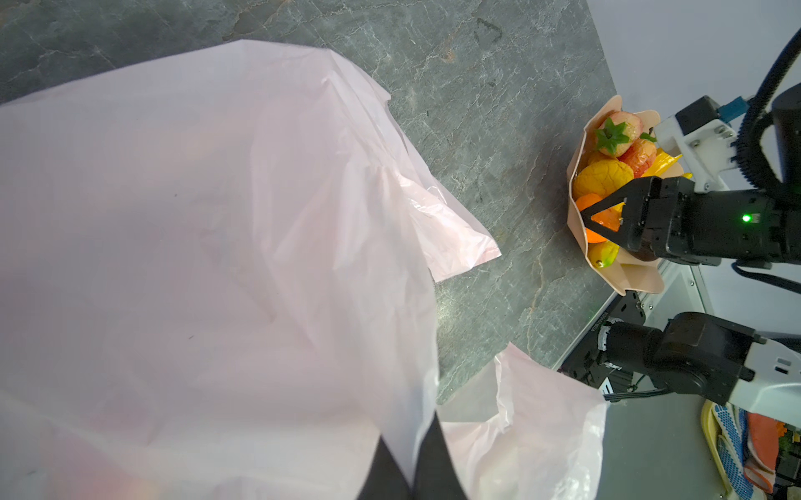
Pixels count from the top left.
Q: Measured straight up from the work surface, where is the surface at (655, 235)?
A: 13.7cm
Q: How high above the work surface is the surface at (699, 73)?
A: 8.1cm
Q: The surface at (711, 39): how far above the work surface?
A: 10.3cm
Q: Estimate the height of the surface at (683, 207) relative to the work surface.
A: 15.0cm
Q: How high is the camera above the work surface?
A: 27.7cm
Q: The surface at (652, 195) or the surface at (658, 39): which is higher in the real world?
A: the surface at (652, 195)
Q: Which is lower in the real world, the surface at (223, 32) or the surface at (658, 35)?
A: the surface at (223, 32)
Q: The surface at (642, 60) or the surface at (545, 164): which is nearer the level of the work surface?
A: the surface at (545, 164)
